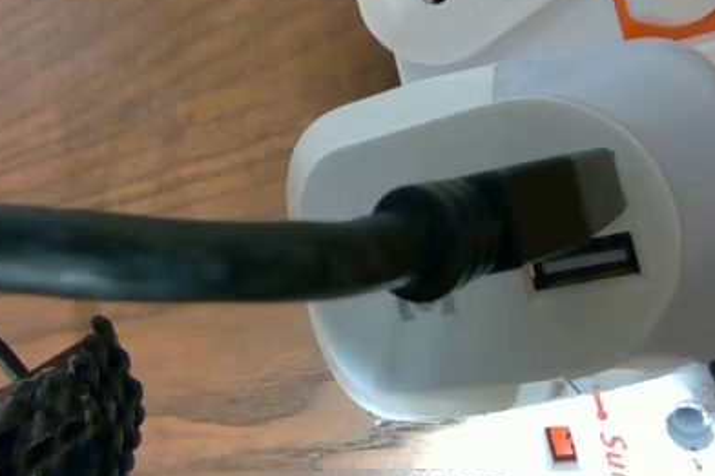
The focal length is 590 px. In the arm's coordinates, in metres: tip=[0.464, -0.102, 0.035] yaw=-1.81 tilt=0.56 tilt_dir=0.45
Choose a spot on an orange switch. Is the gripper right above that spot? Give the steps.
Orange switch: at (562, 449)
Spot straight below the gripper: (403, 369)
Error right in the image ≈ 0.021 m
Error up in the image ≈ -0.020 m
Image right, in the arm's axes = (cos(yaw), sin(yaw)) = (cos(-1.81), sin(-1.81)) = (-0.237, -0.972)
Image up, in the arm's axes = (-sin(yaw), cos(yaw)) = (0.972, -0.237)
Move = error right * image right + error up * image up = 0.021 * (-0.237, -0.972) + (-0.020) * (0.972, -0.237) = (-0.024, -0.016) m
New position = tip + move = (0.464, -0.102) + (-0.024, -0.016) = (0.440, -0.118) m
Length of the move = sqrt((-0.024)^2 + (-0.016)^2) = 0.029 m
Lined up (within 0.02 m)? 0.029 >= 0.02, so no
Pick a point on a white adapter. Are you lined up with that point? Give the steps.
White adapter: at (672, 301)
Spot straight below the gripper: (403, 369)
Error right in the image ≈ 0.039 m
Error up in the image ≈ 0.018 m
Image right, in the arm's axes = (cos(yaw), sin(yaw)) = (cos(-1.81), sin(-1.81)) = (-0.237, -0.972)
Image up, in the arm's axes = (-sin(yaw), cos(yaw)) = (0.972, -0.237)
Move = error right * image right + error up * image up = 0.039 * (-0.237, -0.972) + 0.018 * (0.972, -0.237) = (0.008, -0.042) m
New position = tip + move = (0.464, -0.102) + (0.008, -0.042) = (0.472, -0.144) m
Length of the move = sqrt(0.008^2 + (-0.042)^2) = 0.043 m
Lined up (within 0.02 m)? 0.043 >= 0.02, so no
